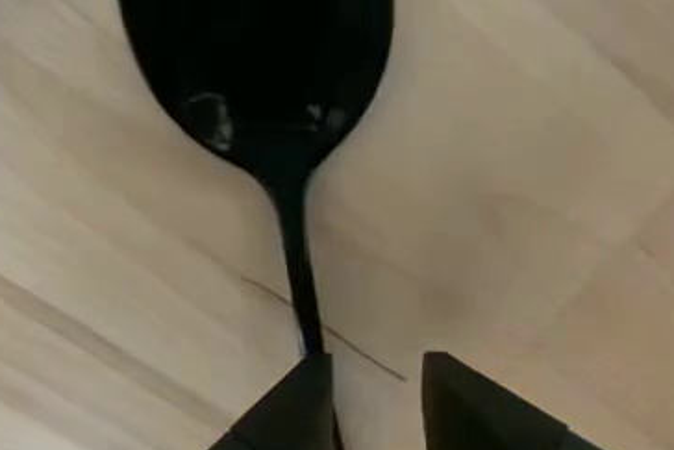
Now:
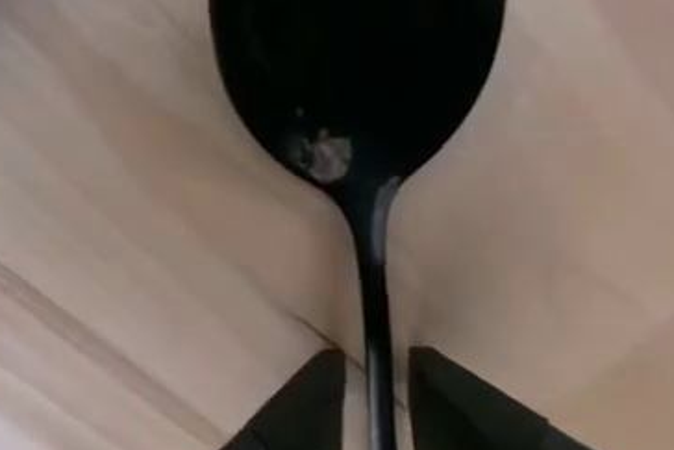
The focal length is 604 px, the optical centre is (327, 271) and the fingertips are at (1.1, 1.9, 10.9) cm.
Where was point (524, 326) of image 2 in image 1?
[475, 265]
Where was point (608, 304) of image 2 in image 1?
[557, 233]
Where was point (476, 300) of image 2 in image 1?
[422, 243]
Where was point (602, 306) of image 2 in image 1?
[551, 235]
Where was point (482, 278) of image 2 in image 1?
[424, 220]
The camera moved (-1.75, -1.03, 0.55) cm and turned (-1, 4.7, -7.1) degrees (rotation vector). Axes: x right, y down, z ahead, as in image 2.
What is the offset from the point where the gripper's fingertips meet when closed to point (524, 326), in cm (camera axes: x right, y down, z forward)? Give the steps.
Same point in image 1: (475, 265)
Lens distortion: small
Without the rotation = (475, 265) rotated by (1, -4.7, 7.1) degrees = (424, 270)
Shift in x = 424 - 524 = -100 px
Pixels from centre = 424 - 327 = 97 px
Depth = (focal length * move right - pixels from centre * move ahead) / shift = (604 * (-1.75) - 97 * 0.55) / (-100) = (-1057 - 53.35) / (-100) = -1110.35 / (-100) = 11.1 cm
Right of the camera = (x - centre x) * depth / focal length = (524 - 327) * 11.1 / 604 = 3.6 cm
Down from the camera = (y - centre y) * depth / focal length = (326 - 271) * 11.1 / 604 = 1.0 cm
From the fingertips = (right, down, depth) - fingertips = (3.6, 1.0, 11.1) - (1.1, 1.9, 10.9) = (2.5, -0.9, 0.2) cm
Would the fingertips close on that exact spot? maybe
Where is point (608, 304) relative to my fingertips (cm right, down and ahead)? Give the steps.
Same point in image 1: (557, 233)
Lens distortion: small
Without the rotation = (557, 233) rotated by (1, -4.7, 7.1) degrees = (506, 249)
Shift in x = 506 - 608 = -102 px
Pixels from centre = 506 - 327 = 179 px
Depth = (focal length * move right - pixels from centre * move ahead) / shift = (604 * (-1.75) - 179 * 0.55) / (-102) = (-1057 - 98.45) / (-102) = -1155.45 / (-102) = 11.3 cm
Right of the camera = (x - centre x) * depth / focal length = (608 - 327) * 11.3 / 604 = 5.3 cm
Down from the camera = (y - centre y) * depth / focal length = (304 - 271) * 11.3 / 604 = 0.6 cm
From the fingertips = (right, down, depth) - fingertips = (5.3, 0.6, 11.3) - (1.1, 1.9, 10.9) = (4.2, -1.3, 0.4) cm
Would the fingertips close on that exact spot? maybe
